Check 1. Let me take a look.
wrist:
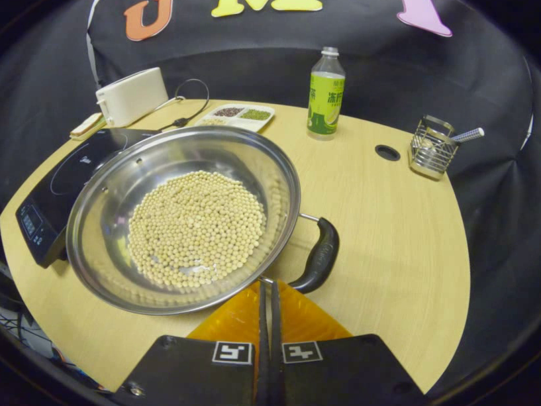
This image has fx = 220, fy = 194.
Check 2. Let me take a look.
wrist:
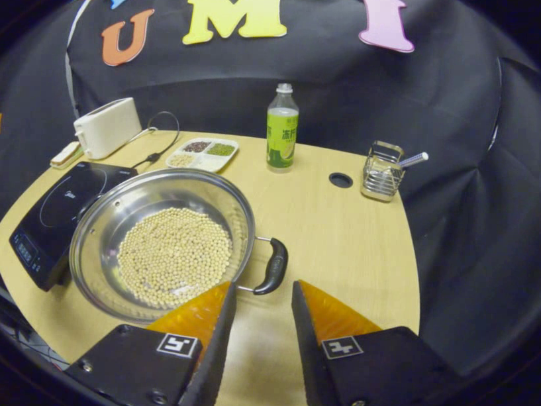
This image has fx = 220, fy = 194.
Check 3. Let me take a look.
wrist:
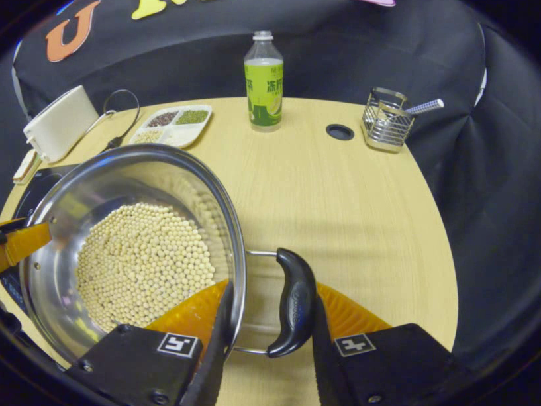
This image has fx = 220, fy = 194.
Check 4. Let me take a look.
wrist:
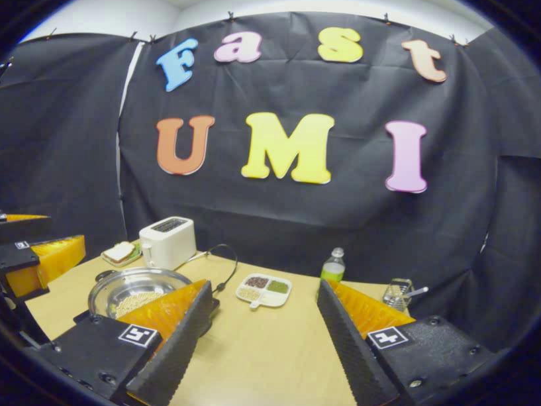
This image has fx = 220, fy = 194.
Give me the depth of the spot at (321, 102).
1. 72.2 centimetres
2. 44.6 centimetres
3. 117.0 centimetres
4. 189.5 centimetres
1

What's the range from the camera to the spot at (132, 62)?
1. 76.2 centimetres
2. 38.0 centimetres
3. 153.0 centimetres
1

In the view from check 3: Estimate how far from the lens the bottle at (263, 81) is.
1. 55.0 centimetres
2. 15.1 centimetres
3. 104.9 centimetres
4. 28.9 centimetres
4

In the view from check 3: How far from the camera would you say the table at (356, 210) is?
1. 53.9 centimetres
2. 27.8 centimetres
2

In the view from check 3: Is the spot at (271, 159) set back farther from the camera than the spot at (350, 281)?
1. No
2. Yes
2

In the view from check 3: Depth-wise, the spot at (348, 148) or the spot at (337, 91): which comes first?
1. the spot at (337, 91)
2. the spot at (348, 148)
2

